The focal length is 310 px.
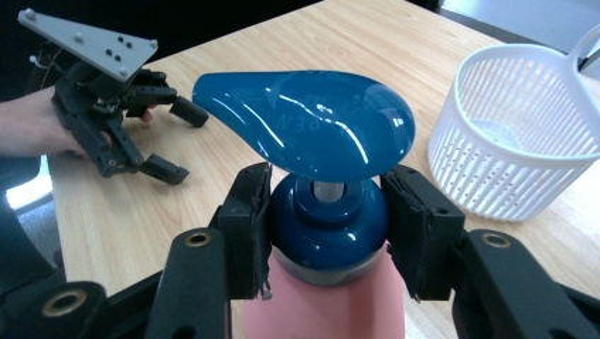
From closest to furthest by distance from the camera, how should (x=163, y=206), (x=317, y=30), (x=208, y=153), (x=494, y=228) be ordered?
(x=494, y=228)
(x=163, y=206)
(x=208, y=153)
(x=317, y=30)

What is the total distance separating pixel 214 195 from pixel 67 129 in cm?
14.3

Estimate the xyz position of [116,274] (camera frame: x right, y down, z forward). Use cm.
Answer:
(-15.3, 8.9, 25.6)

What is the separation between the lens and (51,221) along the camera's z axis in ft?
3.478

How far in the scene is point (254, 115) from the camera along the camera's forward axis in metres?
0.066

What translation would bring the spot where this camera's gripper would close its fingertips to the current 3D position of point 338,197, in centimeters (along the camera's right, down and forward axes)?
(0.1, 0.1, -3.3)

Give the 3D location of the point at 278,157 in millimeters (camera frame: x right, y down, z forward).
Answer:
(-4, -2, 64)

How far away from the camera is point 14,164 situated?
314 mm

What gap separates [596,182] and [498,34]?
5.102 feet

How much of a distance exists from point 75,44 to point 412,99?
340mm

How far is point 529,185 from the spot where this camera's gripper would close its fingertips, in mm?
185

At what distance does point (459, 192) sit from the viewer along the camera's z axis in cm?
25.9

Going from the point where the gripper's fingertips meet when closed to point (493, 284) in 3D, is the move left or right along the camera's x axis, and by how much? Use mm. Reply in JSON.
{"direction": "right", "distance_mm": 26}

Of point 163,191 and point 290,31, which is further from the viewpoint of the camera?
point 290,31

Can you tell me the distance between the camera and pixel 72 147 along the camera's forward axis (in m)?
0.283

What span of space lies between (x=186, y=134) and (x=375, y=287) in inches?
12.64

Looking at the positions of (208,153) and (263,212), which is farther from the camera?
(208,153)

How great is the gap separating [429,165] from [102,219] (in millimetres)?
324

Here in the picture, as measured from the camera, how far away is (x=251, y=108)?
0.066 meters

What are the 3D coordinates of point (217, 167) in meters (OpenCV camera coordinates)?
(-0.087, -0.002, 0.326)

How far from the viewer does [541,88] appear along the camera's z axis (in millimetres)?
274

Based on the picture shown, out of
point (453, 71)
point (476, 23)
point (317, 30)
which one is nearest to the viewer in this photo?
point (453, 71)

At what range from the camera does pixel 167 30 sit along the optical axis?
107.8 centimetres

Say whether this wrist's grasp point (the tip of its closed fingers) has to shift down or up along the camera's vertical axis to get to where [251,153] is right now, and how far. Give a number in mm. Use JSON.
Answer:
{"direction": "up", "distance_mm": 24}

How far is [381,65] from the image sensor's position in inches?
16.82

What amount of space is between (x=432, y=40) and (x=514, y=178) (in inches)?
12.77

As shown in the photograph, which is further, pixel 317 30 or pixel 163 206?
pixel 317 30
